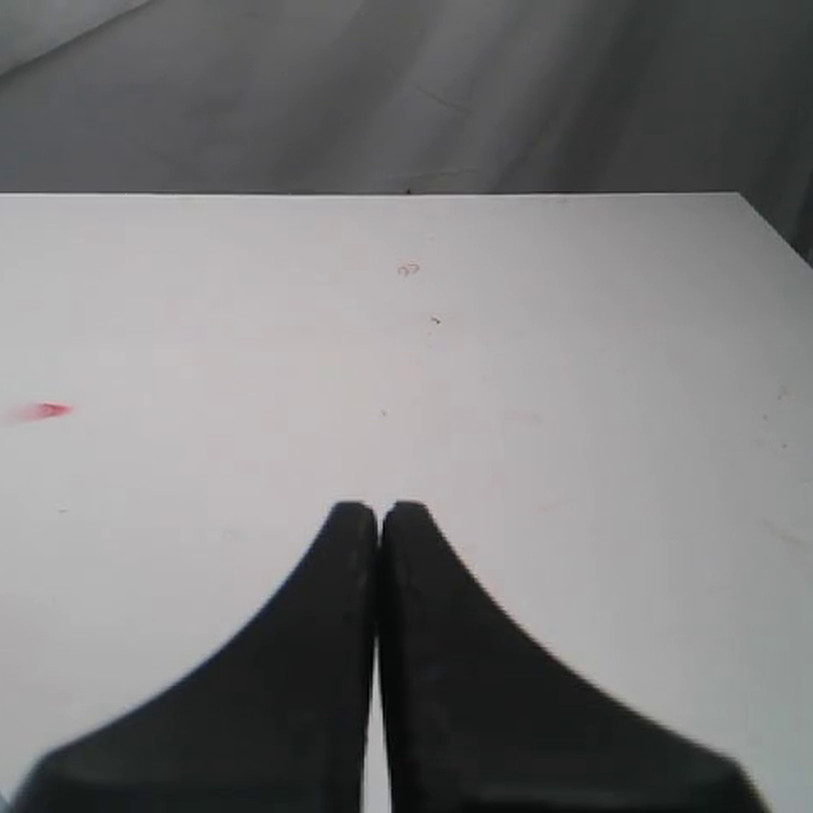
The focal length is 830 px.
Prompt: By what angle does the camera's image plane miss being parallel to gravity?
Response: 37 deg.

